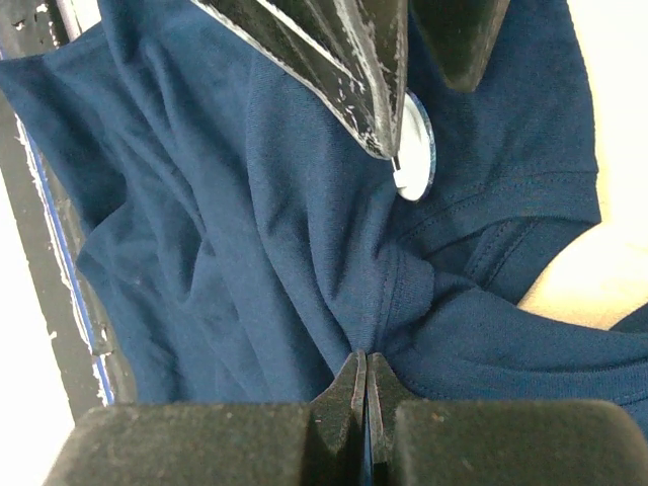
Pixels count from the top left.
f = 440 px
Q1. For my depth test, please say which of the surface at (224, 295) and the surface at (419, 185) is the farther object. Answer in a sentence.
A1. That would be the surface at (224, 295).

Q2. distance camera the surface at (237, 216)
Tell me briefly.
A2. Estimated at 0.205 metres.

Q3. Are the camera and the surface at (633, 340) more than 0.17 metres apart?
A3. no

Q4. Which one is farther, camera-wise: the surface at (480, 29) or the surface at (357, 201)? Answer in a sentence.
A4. The surface at (357, 201) is the more distant one.

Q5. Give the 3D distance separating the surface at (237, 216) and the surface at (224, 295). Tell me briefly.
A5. Close to 0.042 metres.

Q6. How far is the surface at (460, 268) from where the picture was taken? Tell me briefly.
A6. Close to 0.166 metres.

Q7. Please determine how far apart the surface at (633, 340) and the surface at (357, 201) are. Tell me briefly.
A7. Estimated: 0.094 metres.

